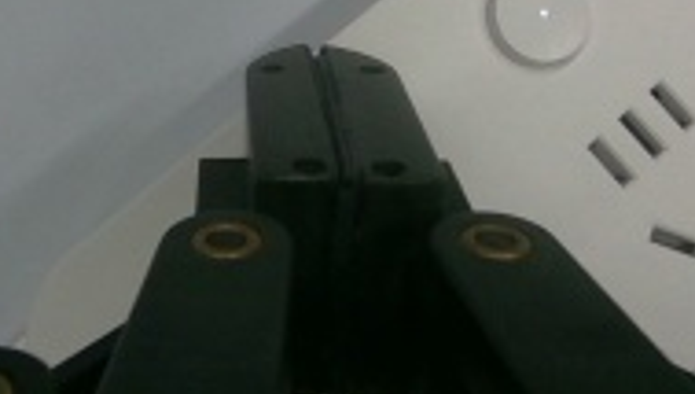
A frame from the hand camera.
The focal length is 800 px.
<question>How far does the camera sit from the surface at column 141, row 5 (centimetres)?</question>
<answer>14.0 cm</answer>
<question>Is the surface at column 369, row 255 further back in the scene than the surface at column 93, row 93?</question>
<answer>no</answer>
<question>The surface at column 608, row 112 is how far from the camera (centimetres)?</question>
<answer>11.8 cm</answer>
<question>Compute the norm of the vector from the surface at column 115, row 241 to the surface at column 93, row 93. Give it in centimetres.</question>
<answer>4.1 cm</answer>
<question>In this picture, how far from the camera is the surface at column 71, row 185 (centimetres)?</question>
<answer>13.4 cm</answer>
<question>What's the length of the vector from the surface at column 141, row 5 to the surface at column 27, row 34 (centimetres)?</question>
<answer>2.1 cm</answer>
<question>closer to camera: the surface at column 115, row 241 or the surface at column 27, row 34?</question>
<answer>the surface at column 115, row 241</answer>
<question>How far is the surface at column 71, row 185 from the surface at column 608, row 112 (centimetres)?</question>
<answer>8.7 cm</answer>
